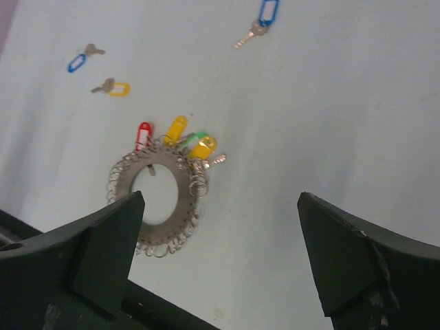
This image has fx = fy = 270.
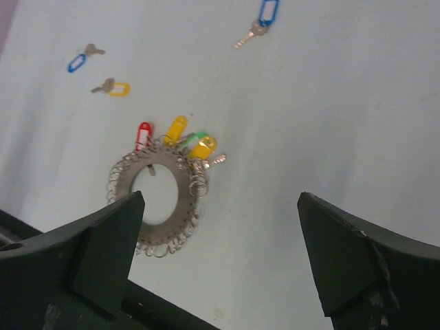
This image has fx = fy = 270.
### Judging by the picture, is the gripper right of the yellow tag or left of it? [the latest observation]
Right.

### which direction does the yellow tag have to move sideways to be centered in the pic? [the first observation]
Right.

